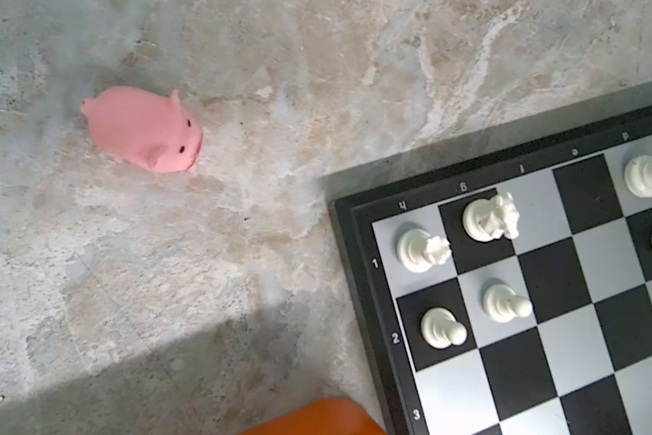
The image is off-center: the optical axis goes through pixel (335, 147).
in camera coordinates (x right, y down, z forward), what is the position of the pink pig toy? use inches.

(-2.9, -0.6, 8.6)

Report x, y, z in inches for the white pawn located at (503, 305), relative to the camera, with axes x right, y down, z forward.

(3.1, 2.3, 9.3)

